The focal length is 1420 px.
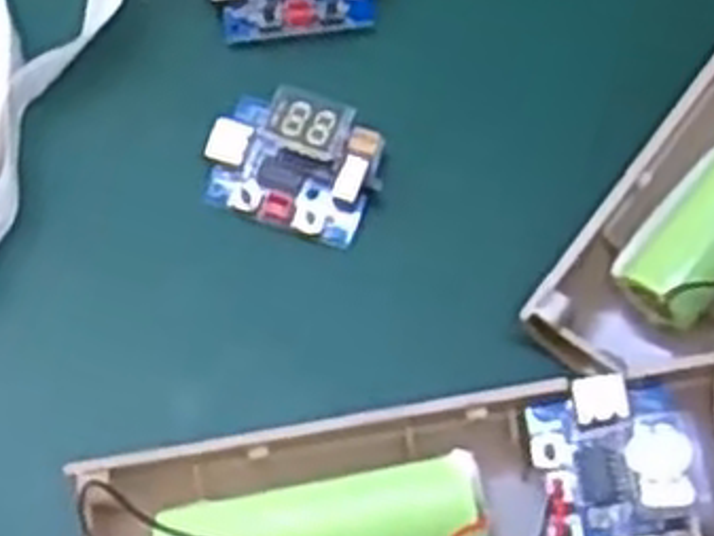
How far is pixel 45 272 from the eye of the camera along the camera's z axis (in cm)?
26.6

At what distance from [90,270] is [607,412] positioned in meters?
0.102

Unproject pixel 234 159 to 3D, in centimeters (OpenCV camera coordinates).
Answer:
(-2.3, -2.0, 26.2)

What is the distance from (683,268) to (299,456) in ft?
0.228

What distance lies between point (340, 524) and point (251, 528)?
14 millimetres

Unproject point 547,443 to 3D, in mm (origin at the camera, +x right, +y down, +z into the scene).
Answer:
(29, 27, 220)

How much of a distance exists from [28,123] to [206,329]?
5.2 cm

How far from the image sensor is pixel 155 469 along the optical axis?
0.759 feet

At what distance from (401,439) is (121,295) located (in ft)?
0.221

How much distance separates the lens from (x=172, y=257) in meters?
0.267

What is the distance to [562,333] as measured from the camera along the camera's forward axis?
0.798 feet

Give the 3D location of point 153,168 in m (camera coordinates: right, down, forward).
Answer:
(-0.039, -0.019, 0.270)

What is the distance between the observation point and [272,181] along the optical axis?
26.0cm

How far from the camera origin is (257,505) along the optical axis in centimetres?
22.1

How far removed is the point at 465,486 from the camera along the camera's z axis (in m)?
0.215

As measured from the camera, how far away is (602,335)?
0.250 metres

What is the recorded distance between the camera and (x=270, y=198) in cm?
25.8
